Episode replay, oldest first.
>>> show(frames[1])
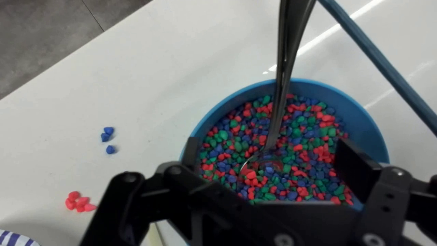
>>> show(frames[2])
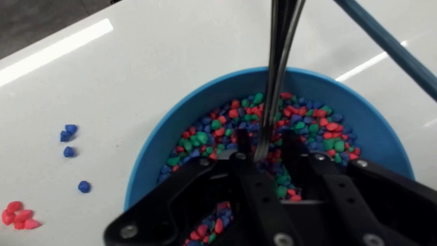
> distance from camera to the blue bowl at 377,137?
16 cm.
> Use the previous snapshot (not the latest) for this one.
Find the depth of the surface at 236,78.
25 cm.
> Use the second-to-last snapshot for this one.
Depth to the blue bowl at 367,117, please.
20 cm.
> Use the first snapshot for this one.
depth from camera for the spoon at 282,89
19 cm.
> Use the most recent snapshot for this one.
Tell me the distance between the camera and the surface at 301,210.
9 cm.
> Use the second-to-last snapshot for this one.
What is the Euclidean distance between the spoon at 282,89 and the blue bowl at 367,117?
7 cm.
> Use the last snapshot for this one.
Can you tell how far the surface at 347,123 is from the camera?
17 cm.
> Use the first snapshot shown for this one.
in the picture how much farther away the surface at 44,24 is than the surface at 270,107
78 cm.
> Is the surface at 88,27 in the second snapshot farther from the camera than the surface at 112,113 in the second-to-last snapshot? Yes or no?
No.
